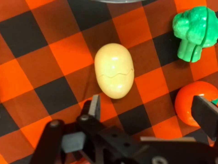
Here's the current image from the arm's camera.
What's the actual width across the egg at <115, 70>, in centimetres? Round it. 4 centimetres.
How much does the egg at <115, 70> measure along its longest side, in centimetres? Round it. 6 centimetres.
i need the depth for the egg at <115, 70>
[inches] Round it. 7 inches.
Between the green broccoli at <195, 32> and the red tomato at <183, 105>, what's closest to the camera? The green broccoli.
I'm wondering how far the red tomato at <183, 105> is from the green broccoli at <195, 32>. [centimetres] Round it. 9 centimetres.
